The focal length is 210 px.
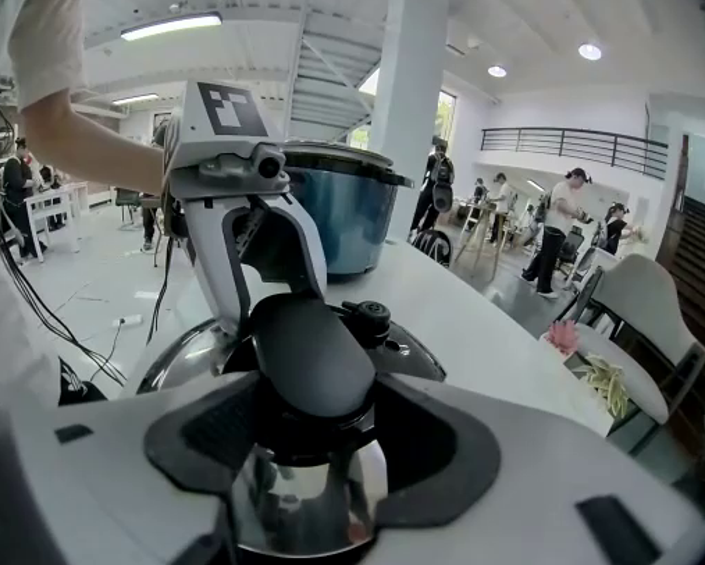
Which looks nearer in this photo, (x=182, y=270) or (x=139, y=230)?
(x=182, y=270)

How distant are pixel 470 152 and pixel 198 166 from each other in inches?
288.90

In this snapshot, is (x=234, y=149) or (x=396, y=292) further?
(x=396, y=292)

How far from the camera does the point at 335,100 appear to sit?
1069 millimetres

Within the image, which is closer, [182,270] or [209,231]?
[209,231]

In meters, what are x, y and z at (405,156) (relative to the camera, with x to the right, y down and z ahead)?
(0.258, -0.574, 0.879)

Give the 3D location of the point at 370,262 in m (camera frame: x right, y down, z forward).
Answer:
(0.032, -0.035, 0.363)

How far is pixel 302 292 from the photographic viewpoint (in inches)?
6.21

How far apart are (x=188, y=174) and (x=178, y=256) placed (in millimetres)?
2379

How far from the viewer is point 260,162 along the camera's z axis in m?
0.138

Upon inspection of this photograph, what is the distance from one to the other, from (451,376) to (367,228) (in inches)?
9.19

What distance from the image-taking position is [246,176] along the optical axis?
0.136 metres

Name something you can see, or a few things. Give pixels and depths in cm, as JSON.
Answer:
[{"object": "handle", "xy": [308, 351], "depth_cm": 10.4}, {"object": "pot", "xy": [342, 210], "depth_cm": 28.0}]

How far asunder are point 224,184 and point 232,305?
0.091 metres

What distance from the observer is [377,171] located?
0.905 feet

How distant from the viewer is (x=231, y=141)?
0.372ft

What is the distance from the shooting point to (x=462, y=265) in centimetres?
256.9

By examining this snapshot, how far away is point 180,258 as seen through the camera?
1.733 metres
